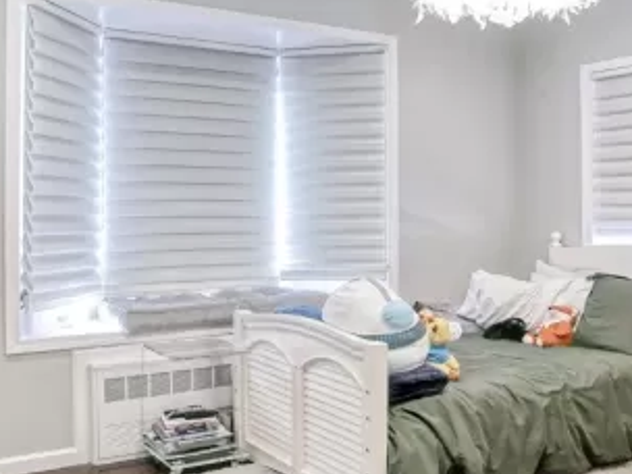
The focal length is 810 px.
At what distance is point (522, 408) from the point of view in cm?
319

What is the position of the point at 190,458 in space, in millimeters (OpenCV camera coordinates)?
(-549, 970, 3604)

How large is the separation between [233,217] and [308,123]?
67cm

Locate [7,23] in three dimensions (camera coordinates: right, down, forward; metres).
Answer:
(-1.32, -0.92, 3.50)

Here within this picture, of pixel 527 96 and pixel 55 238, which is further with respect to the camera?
pixel 527 96

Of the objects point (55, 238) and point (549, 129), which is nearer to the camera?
point (55, 238)

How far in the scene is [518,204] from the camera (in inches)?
198

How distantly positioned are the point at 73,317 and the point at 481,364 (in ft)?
6.32

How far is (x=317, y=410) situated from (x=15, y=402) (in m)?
1.36

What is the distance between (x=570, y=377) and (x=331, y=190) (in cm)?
169

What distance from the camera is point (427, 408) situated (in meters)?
3.01

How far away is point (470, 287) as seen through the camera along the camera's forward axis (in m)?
4.44

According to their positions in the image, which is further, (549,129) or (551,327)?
(549,129)

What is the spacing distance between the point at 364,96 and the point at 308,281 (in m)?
1.09

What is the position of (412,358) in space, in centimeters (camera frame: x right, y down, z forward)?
(38, 47, 312)

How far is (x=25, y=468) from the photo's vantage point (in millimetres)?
3585

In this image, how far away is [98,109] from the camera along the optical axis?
4005 mm

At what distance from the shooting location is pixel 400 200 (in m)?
4.60

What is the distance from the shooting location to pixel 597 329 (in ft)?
12.7

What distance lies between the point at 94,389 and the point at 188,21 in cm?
182

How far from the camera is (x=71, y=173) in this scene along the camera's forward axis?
3821 mm
